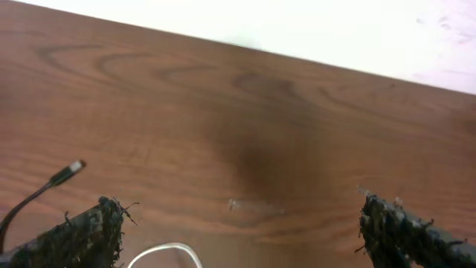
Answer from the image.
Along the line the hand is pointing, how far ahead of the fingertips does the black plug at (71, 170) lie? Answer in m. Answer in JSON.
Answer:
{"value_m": 0.203}
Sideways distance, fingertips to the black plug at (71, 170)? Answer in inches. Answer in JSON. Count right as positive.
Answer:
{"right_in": -9.0}
